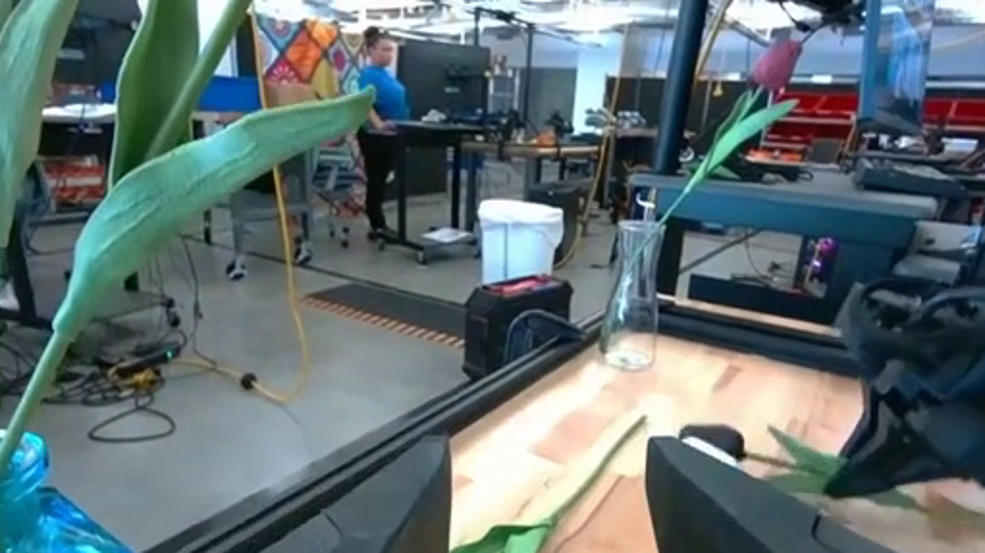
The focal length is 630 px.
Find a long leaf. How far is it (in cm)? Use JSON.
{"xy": [162, 54], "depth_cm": 15.7}
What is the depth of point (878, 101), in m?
0.911
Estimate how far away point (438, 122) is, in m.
4.352
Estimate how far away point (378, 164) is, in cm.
460.0
